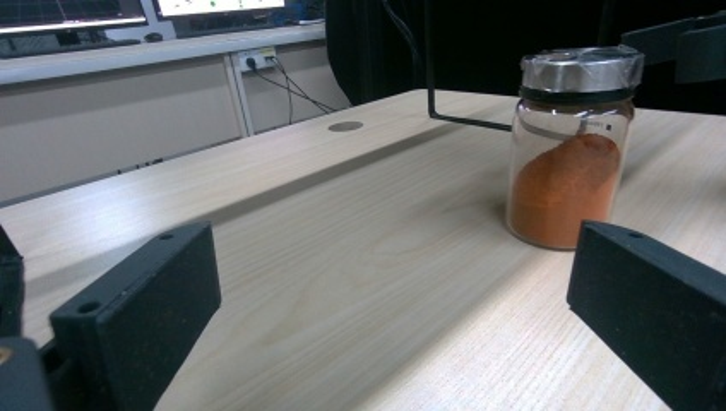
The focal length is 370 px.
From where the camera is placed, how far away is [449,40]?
4.327 feet

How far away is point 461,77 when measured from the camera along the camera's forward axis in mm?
1326

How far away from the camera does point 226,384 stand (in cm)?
15.0

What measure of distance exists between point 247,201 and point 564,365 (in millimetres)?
247

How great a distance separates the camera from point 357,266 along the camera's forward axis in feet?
0.708

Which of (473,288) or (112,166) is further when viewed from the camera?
(112,166)

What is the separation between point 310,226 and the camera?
0.260 m

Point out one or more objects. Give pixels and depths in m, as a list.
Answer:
- jar (572, 149): 0.186 m

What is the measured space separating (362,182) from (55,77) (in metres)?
1.444

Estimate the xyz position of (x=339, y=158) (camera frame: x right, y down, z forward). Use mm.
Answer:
(-24, -49, 385)

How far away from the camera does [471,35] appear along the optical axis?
4.079 feet

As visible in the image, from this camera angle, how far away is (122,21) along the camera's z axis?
1727mm

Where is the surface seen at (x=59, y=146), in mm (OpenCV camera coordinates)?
(-1080, -212, 1310)

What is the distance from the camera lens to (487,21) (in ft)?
3.886

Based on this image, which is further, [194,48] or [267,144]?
[194,48]

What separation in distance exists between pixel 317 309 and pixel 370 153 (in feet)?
0.767

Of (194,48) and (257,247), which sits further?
(194,48)

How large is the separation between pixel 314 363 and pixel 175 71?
1640 millimetres
